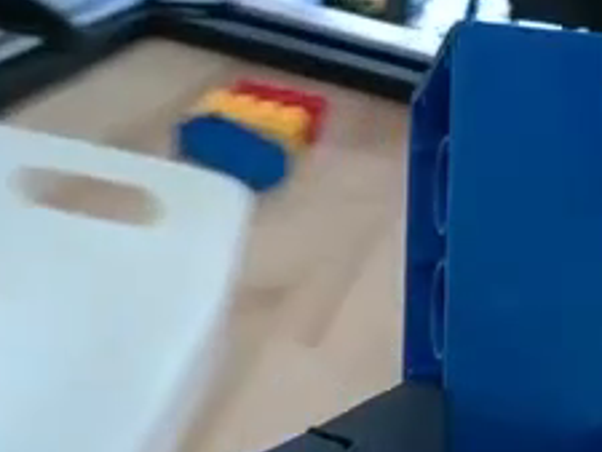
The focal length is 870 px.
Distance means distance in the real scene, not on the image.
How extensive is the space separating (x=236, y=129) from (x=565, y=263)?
0.450 meters

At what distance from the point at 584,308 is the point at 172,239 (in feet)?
0.922

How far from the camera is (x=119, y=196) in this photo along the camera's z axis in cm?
37.1

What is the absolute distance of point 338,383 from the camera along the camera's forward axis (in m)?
0.383

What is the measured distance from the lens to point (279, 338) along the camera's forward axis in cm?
40.6

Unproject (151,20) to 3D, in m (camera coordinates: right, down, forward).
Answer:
(-0.113, -0.160, 0.718)

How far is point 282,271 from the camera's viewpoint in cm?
45.6

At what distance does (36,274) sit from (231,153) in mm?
175

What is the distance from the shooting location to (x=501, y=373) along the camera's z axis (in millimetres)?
95

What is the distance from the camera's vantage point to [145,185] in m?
0.364

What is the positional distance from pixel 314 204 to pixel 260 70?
0.678 feet

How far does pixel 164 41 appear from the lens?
71.8 centimetres

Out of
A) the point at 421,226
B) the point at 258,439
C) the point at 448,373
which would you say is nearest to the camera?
the point at 448,373

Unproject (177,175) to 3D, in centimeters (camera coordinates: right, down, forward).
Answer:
(-4.7, -2.0, 36.0)

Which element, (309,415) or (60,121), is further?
(60,121)

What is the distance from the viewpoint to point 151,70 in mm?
661

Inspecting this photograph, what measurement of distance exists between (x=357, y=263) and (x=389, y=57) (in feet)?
0.998

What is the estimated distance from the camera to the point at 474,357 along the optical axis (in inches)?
3.77

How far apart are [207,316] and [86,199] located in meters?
0.078

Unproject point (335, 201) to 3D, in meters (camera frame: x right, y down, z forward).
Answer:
(0.023, -0.014, 0.529)

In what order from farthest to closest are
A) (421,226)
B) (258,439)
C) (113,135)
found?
(113,135), (258,439), (421,226)

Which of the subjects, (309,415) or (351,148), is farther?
(351,148)

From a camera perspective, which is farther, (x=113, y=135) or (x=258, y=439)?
(x=113, y=135)
